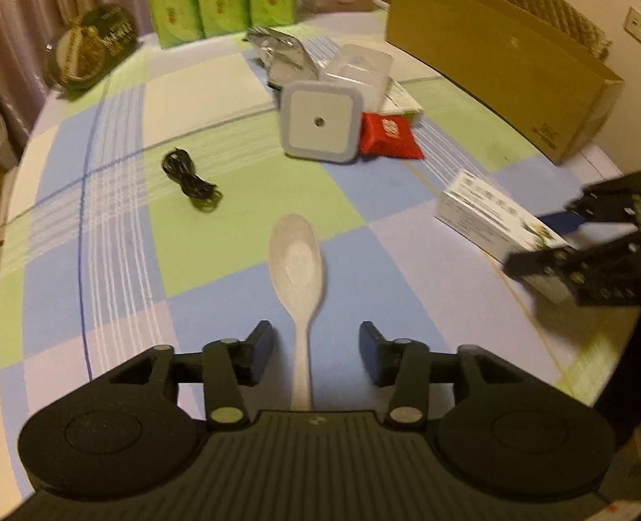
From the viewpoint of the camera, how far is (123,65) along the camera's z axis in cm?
36.6

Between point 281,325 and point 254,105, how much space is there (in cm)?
23.7

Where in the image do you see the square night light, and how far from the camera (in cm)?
(319, 124), 22.9 cm

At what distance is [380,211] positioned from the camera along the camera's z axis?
0.225 m

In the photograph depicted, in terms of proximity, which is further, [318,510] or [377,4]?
[377,4]

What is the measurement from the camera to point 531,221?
0.191 m

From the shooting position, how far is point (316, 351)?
0.173 m

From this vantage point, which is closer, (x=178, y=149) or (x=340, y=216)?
(x=340, y=216)

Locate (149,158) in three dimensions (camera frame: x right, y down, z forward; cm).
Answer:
(-16.4, -9.8, 25.0)

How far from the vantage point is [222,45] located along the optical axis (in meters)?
0.383

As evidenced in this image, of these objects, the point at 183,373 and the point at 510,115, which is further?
the point at 510,115

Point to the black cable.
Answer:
[192, 181]

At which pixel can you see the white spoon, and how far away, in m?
[298, 259], 0.185 m

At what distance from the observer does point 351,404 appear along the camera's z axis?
15.9 centimetres

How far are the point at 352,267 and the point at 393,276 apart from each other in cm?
2.8

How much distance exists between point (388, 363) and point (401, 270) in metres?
0.108

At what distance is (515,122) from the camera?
0.296 meters

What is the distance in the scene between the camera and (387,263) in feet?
0.667

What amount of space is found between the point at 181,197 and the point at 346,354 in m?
0.175

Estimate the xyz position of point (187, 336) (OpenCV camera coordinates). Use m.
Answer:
(-0.081, 0.047, 0.172)
